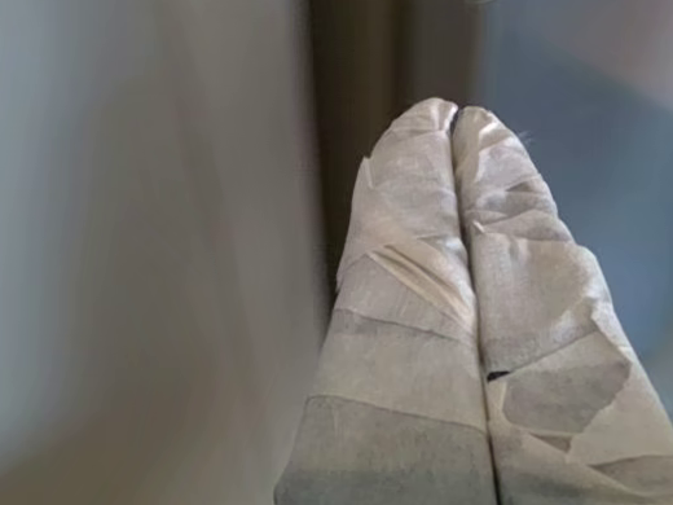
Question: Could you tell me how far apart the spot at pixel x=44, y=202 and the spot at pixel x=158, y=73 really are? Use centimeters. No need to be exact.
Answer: 7

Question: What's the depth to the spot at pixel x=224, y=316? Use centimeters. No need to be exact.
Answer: 46

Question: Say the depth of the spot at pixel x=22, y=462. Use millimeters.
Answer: 399

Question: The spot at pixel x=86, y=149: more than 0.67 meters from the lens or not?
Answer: no

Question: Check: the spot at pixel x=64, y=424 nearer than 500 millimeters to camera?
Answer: yes

